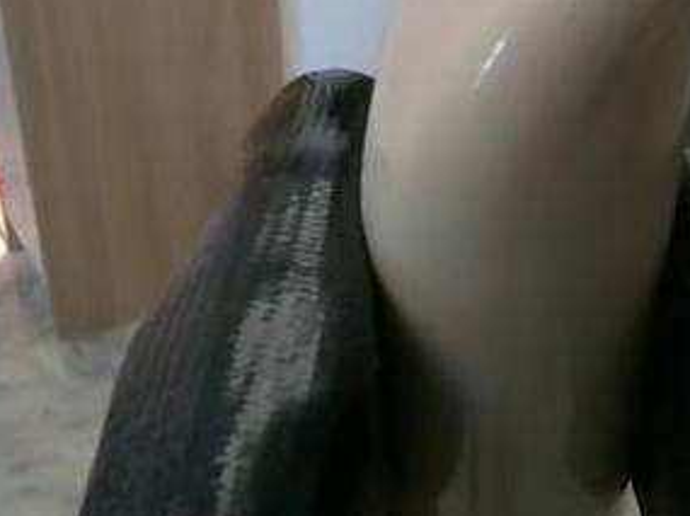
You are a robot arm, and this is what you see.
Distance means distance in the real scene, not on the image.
Tell me how far it is between the spot at pixel x=487, y=398 and the spot at pixel x=596, y=265.
14 mm.
What is the depth value of the spot at pixel x=579, y=371?
[a] 20 mm
[b] 37 mm
[c] 65 mm
c
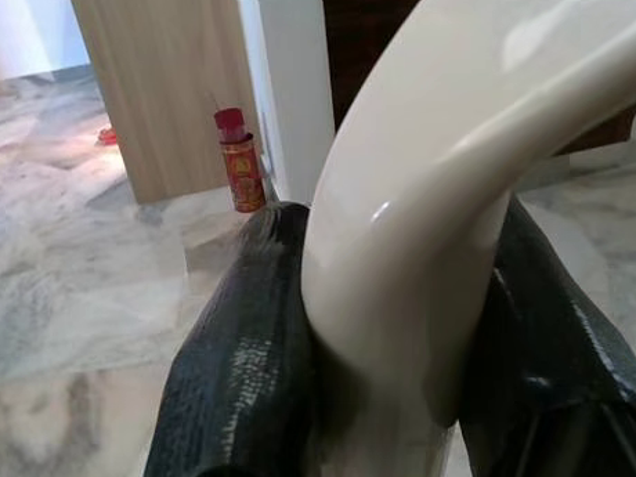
Tell me how far it is between the spot at pixel x=563, y=53 and the spot at pixel x=450, y=385.
[a] 71 mm
[b] 31 mm
[c] 21 mm
[d] 47 mm
d
What is the depth value of the spot at pixel x=563, y=53?
[a] 76 mm
[b] 45 mm
[c] 126 mm
[d] 27 mm
a
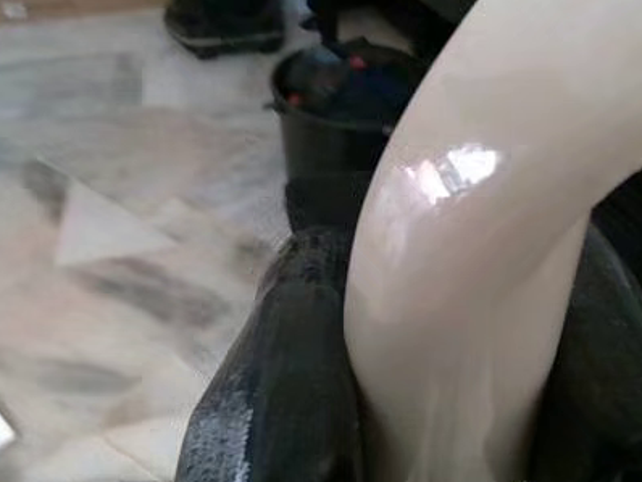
Tell me how far it is between the spot at pixel x=323, y=58 and the spot at pixel x=57, y=278.
[a] 2317 mm
[b] 1172 mm
[c] 593 mm
[d] 4578 mm
c
What is the depth value of the spot at pixel x=29, y=376?
[a] 982 mm
[b] 2154 mm
a
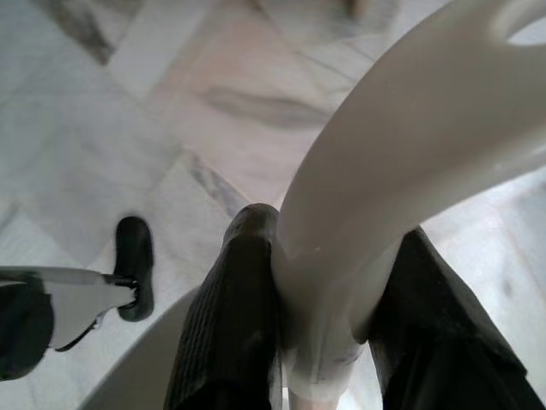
Tell me how far it is between the spot at pixel x=183, y=229 and the spot at pixel x=506, y=234.
[a] 601 mm
[b] 993 mm
a
What is the depth value of the spot at pixel x=288, y=71?
[a] 990 mm
[b] 630 mm
b
